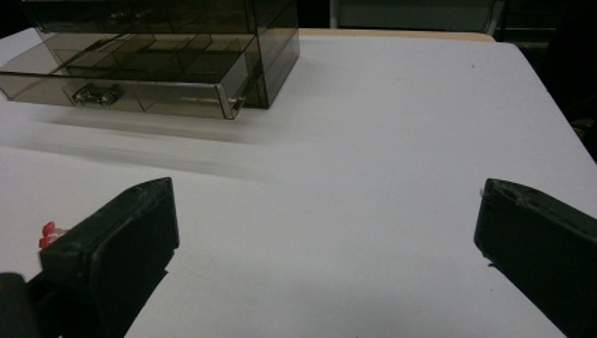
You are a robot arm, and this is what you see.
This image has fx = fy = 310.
> 400 millimetres — is the small metal handle located at (95, 93) closer than that to the camera?
Yes.
> Say the depth of pixel (480, 282). Spell it out.
One hundred fifty-six millimetres.
> From where this photo was taken, how far away is pixel (404, 188)? Spell it out.
Two hundred nine millimetres.
> Pixel (20, 42) and pixel (166, 73): which one is nearer to the camera?
Pixel (166, 73).
